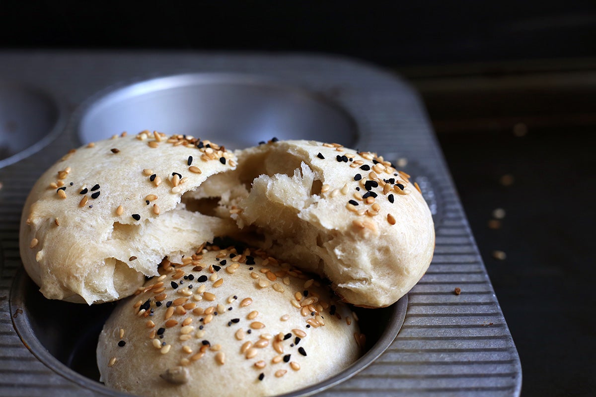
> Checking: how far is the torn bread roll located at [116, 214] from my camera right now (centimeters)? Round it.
19 cm
